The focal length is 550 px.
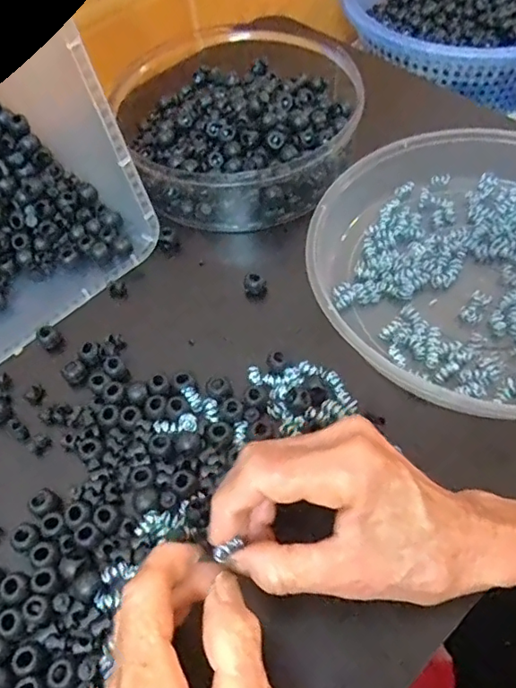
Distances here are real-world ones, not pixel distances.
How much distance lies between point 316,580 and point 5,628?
0.159 meters

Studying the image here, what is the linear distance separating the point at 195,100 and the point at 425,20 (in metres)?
0.321

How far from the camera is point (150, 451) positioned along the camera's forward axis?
320 mm

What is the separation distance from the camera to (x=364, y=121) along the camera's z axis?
54.8 centimetres

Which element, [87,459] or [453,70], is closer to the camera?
[87,459]

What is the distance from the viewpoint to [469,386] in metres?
0.327

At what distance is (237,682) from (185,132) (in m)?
0.397

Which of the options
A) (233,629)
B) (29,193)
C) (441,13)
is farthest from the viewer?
(441,13)

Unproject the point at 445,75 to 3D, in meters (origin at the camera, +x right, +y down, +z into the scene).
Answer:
(0.196, -0.280, 0.572)

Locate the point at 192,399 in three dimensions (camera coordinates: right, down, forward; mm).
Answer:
(-41, 34, 338)

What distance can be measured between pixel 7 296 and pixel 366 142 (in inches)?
14.80

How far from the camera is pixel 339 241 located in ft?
1.304

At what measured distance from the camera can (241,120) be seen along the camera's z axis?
1.384 ft

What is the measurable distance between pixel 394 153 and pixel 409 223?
0.059 meters

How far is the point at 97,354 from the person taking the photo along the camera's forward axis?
36.2 cm

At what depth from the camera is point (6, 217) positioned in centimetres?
40.5

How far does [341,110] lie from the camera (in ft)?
1.499

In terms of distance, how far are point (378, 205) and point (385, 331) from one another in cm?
11.5

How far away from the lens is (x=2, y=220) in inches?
15.82

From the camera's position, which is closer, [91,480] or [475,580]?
[475,580]

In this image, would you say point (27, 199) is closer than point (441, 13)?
Yes

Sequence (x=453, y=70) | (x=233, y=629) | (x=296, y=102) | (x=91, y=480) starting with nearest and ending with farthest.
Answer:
(x=233, y=629)
(x=91, y=480)
(x=296, y=102)
(x=453, y=70)

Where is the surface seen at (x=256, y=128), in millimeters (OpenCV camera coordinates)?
(-1, -164, 417)
